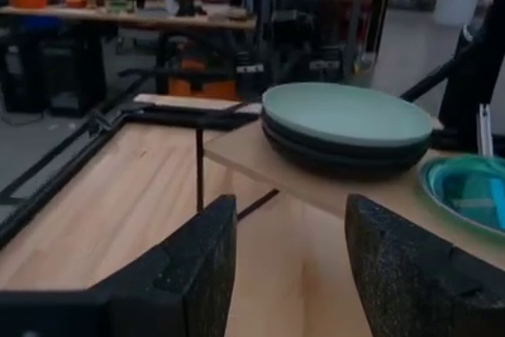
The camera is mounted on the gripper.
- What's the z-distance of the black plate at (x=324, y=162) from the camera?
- ~16.6 inches.
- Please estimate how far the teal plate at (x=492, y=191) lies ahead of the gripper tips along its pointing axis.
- ~11.4 inches.
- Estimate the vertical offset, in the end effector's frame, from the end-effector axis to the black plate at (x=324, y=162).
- 4.1 inches down.
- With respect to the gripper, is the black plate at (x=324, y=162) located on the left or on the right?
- Right.
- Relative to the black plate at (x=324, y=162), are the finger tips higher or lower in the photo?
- Lower.
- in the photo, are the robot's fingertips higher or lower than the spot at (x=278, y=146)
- Lower.
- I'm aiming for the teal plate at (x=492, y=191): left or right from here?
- Right.
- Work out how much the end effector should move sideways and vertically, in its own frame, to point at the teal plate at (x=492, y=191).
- 9.1 inches right and 5.3 inches down.
